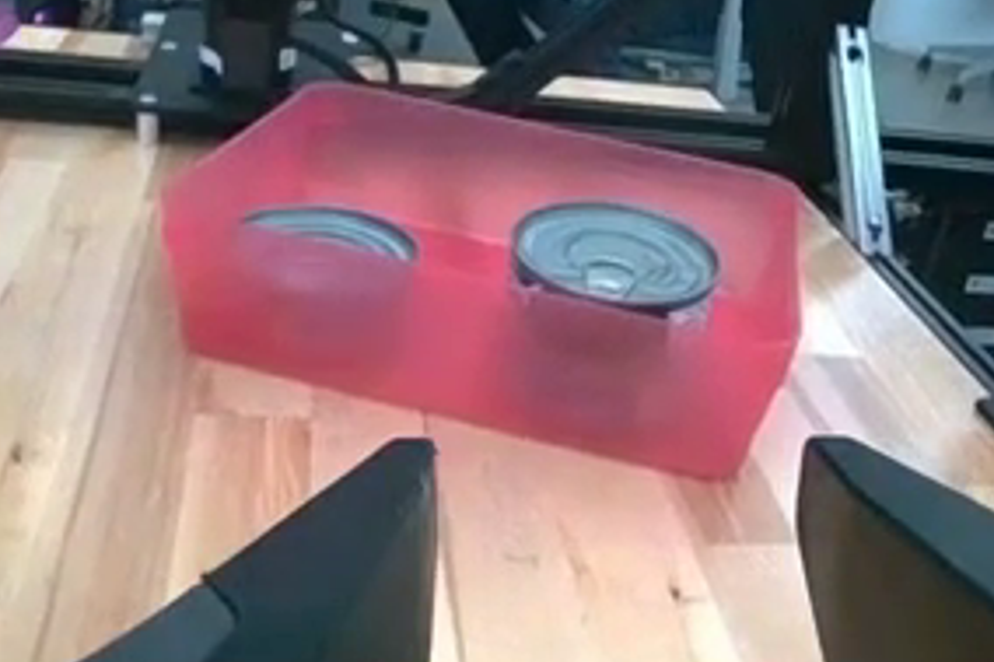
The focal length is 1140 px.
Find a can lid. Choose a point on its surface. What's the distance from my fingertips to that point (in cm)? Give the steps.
Where the fingertips would meet: pixel (637, 489), depth ≈ 11.0 cm
Can lid: pixel (607, 250), depth ≈ 45.9 cm
Forward = object depth - fingertip depth = 45.9 - 11.0 = 34.9 cm
Right of the fingertips ≈ 2.0 cm
Down from the fingertips ≈ -3.5 cm
Distance = sqrt(forward^2 + right^2 + down^2) = sqrt(34.9^2 + 2.0^2 + (-3.5)^2) = 35.1 cm
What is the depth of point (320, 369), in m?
0.46
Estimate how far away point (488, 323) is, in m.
0.43
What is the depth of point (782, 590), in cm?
39.4
